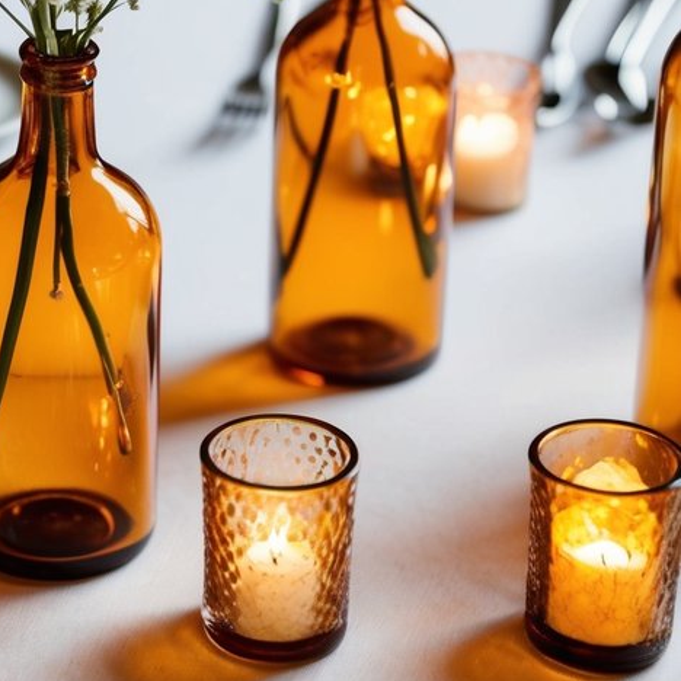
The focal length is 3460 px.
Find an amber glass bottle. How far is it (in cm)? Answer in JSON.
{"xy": [54, 347], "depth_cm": 130.3}
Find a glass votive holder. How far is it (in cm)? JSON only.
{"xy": [277, 536], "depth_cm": 126.3}
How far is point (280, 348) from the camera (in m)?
1.444
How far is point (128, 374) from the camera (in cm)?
130.7
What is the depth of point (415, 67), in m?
1.412
